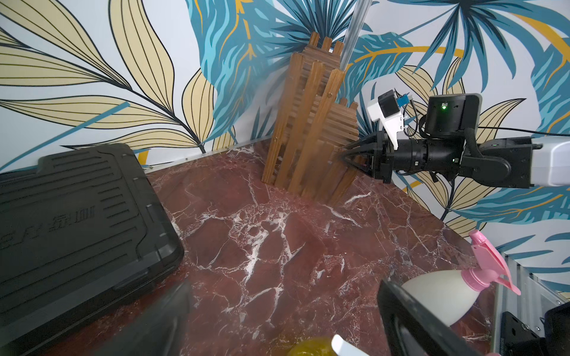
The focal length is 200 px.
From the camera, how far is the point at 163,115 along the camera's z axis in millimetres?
450

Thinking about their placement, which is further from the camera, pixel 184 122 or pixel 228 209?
pixel 184 122

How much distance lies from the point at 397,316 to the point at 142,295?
354mm

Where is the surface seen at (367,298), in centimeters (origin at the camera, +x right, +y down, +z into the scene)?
(16.5, 22.8, 39.8)

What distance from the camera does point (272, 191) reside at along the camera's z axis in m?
0.53

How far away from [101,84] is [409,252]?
0.74 m

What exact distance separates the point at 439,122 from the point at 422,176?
0.42 m

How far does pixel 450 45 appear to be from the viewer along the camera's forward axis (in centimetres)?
54.1

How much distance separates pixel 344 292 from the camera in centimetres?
39.5

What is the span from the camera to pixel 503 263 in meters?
0.29

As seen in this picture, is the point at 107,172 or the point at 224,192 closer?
the point at 107,172

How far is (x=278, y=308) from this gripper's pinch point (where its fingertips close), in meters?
0.30

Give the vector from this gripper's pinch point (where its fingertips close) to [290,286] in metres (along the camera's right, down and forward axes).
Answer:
(0.010, 0.142, 0.281)

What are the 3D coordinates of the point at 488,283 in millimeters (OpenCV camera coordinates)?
(311, 153, 304)

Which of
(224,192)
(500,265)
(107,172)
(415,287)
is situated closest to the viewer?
(500,265)

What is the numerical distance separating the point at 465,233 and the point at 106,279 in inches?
35.83

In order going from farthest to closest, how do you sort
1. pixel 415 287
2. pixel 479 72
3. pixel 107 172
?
1. pixel 479 72
2. pixel 415 287
3. pixel 107 172

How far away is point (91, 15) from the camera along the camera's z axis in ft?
0.97

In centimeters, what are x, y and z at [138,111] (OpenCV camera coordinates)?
(-30.2, -12.7, 41.0)

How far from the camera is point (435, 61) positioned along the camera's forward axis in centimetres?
57.3

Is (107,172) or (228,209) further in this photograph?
(228,209)

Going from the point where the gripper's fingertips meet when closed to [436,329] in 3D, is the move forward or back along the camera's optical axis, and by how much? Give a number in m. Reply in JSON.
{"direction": "back", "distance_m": 0.031}

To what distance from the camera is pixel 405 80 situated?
2.101ft

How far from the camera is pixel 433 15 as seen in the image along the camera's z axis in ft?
1.80

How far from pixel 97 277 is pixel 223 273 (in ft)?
0.57

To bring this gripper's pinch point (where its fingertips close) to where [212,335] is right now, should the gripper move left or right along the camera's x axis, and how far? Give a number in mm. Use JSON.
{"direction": "left", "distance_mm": 108}

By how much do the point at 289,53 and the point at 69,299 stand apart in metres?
0.65
